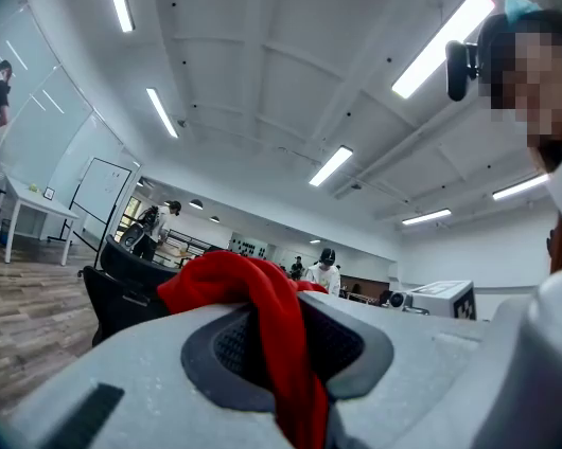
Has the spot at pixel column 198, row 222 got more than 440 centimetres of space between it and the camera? yes
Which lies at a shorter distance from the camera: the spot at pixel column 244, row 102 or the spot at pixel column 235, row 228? the spot at pixel column 244, row 102
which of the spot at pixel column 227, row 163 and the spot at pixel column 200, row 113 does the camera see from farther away the spot at pixel column 227, row 163
